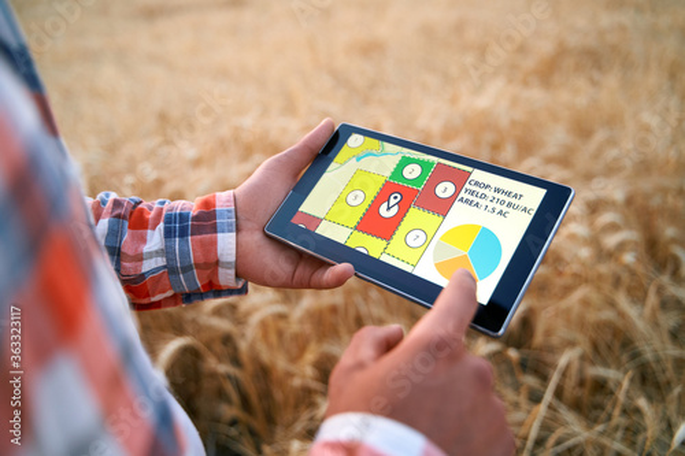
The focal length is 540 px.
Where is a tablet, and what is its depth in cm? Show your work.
Position in the image: (422, 219)
Opposite edges: (291, 192), (548, 244)
Apparent span = √((548 − 291)² + (244 − 192)²) = 262 px
Real span ≈ 19.0 cm
Distance = focal length × real span / apparent span = 540 × 19.0 / 262 = 39.2 cm
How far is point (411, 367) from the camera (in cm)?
25.9
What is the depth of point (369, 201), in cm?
41.6
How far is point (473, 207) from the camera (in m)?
0.382
